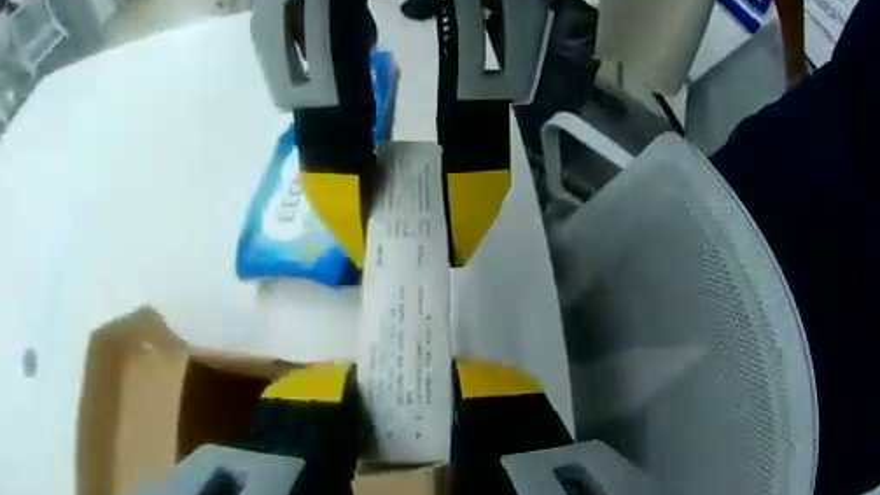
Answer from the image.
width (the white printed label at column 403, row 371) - 3cm
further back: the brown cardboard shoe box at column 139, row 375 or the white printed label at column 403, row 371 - the brown cardboard shoe box
